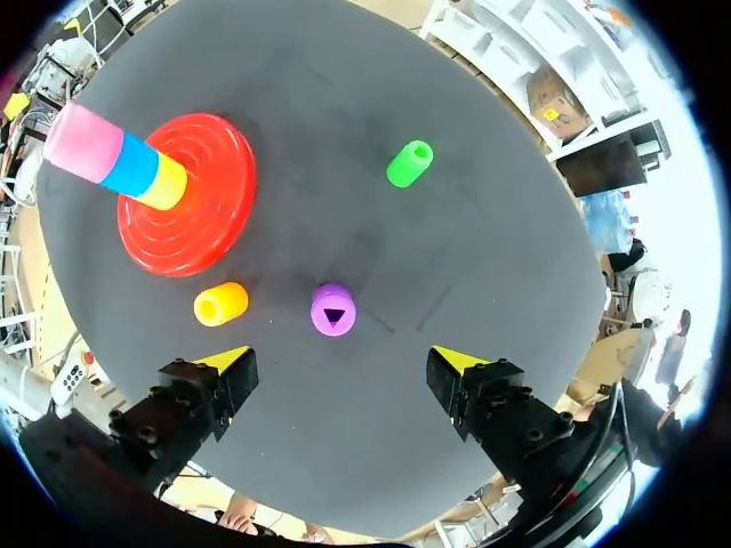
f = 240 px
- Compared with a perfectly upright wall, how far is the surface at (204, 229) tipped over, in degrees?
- approximately 86°
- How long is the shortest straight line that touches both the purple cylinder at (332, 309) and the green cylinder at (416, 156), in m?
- approximately 0.106 meters
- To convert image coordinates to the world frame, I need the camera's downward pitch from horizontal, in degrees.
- approximately 80°
